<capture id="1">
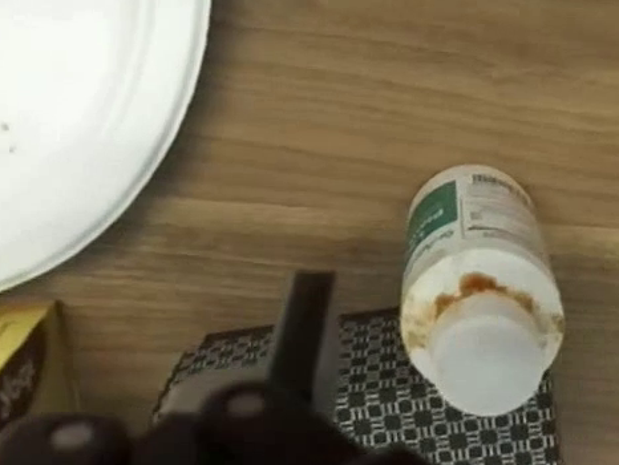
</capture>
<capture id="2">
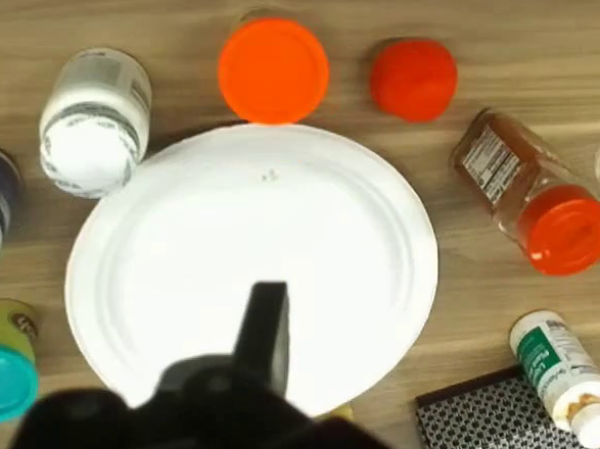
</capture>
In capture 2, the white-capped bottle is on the left.
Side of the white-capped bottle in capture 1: right.
